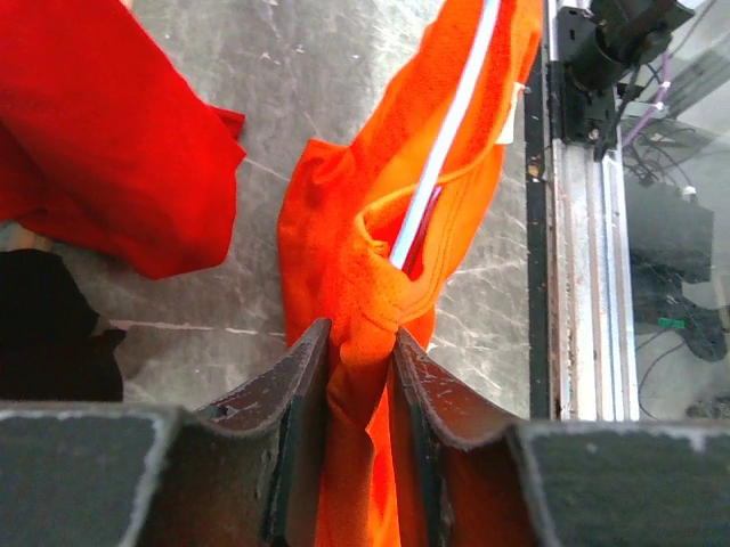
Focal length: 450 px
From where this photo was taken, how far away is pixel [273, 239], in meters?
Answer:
Approx. 0.474 m
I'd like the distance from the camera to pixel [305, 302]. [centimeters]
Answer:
Approx. 42.8 cm
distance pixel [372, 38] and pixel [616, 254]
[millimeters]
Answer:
Approx. 392 mm
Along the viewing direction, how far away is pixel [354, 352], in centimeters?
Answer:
Approx. 12.1 cm
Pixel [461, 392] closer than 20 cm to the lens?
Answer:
Yes
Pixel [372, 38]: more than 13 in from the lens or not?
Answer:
Yes
